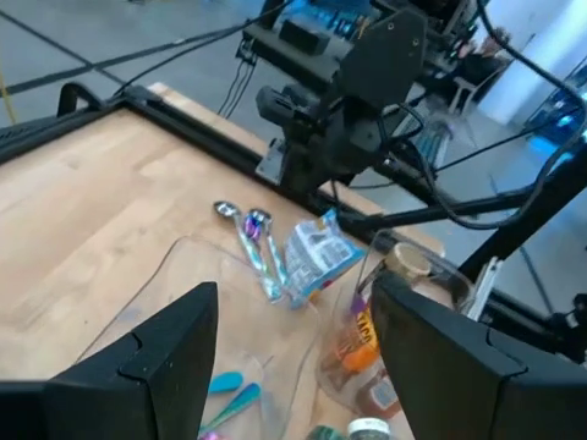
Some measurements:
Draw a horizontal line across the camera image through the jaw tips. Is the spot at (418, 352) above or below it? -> below
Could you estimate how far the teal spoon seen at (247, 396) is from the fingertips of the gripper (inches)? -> 13.7 in
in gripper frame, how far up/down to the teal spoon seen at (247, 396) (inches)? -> down by 10.1 in
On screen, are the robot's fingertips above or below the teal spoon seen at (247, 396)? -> above
